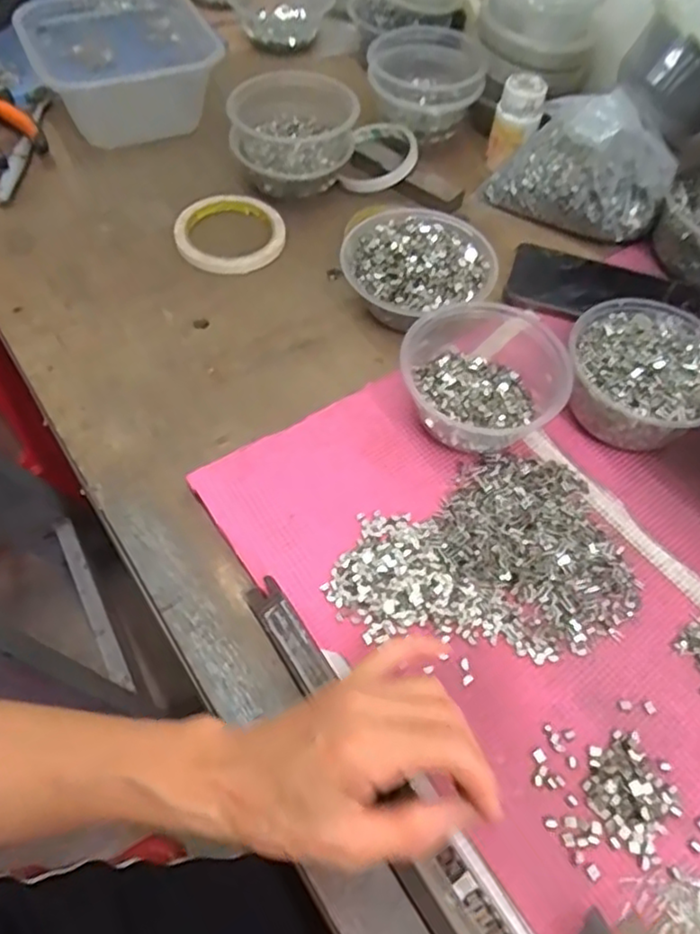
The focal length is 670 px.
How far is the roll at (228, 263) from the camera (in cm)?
61.3
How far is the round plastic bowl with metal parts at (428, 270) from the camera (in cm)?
55.1
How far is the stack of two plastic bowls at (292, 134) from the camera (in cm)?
62.9
